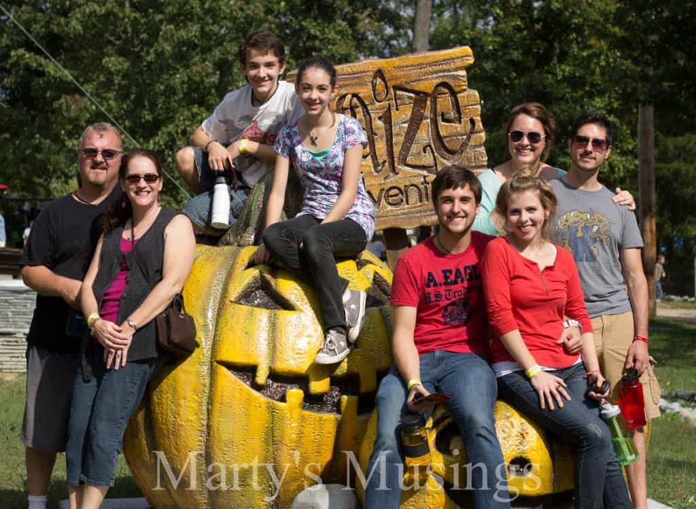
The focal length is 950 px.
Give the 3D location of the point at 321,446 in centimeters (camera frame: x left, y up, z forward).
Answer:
(12, -85, 418)

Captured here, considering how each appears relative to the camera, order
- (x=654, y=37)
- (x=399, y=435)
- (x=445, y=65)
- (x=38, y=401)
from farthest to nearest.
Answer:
(x=654, y=37), (x=445, y=65), (x=38, y=401), (x=399, y=435)

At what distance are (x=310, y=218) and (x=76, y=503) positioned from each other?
1.64 meters

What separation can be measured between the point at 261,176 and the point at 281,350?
121cm

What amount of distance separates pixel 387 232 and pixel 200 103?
10.7 meters

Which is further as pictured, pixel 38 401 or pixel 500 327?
pixel 38 401

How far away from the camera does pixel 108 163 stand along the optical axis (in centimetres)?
457

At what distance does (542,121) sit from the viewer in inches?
180

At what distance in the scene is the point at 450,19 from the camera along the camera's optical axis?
4128 cm

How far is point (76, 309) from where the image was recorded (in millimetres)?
4301

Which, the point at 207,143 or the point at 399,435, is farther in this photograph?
the point at 207,143

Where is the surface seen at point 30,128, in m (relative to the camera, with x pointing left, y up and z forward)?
(6.35, 2.53, 18.91)

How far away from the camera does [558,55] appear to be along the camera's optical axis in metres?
18.9

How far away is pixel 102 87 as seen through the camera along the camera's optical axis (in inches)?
617

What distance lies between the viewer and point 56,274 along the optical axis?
14.7ft

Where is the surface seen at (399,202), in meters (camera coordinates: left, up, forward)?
(-0.33, 0.33, 5.97)

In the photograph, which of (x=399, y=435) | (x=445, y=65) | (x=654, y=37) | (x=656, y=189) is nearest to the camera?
(x=399, y=435)

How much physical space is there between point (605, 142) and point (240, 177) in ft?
6.18

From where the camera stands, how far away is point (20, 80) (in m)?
18.7

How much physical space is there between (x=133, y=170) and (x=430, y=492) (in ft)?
6.13

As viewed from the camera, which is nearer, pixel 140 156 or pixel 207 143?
pixel 140 156

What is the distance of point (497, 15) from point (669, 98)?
614 centimetres

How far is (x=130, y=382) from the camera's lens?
399cm
